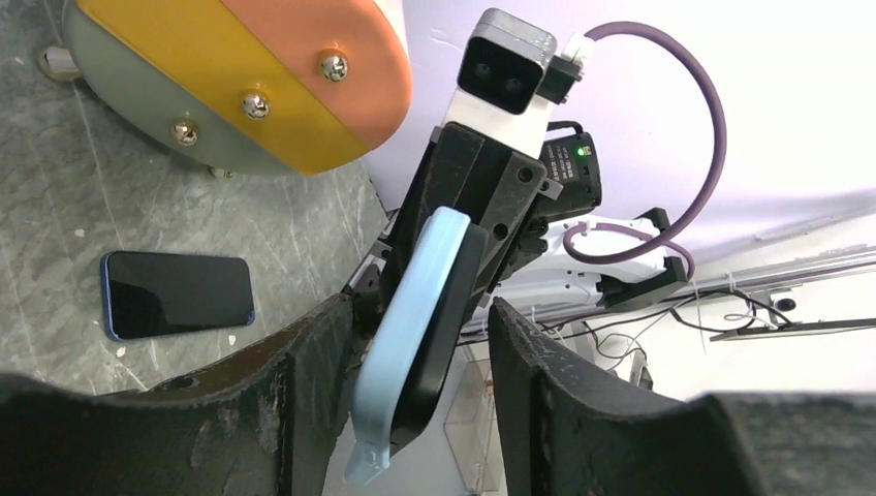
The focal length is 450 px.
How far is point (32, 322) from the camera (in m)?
0.292
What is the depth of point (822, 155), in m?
0.725
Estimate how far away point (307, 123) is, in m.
0.379
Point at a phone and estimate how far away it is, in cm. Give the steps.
Location: (171, 293)
Edge pixels: (173, 255), (181, 333)
Size in pixels = √((181 − 173)² + (333 − 255)²) = 78 px
Actual size ≈ 6.9 cm
Distance = focal length × actual size / size in pixels = 450 × 6.9 / 78 = 39.8 cm
